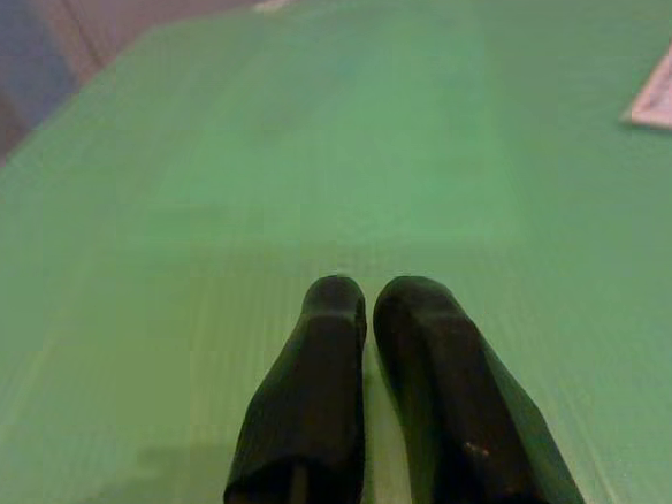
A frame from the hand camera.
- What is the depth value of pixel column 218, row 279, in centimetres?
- 14.6 cm
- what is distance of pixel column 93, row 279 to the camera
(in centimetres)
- 16.2 cm
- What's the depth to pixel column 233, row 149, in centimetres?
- 21.8 cm
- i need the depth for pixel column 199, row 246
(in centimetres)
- 16.2 cm
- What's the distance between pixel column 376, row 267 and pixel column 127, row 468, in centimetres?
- 8.0 cm
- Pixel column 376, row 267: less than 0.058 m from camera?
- no
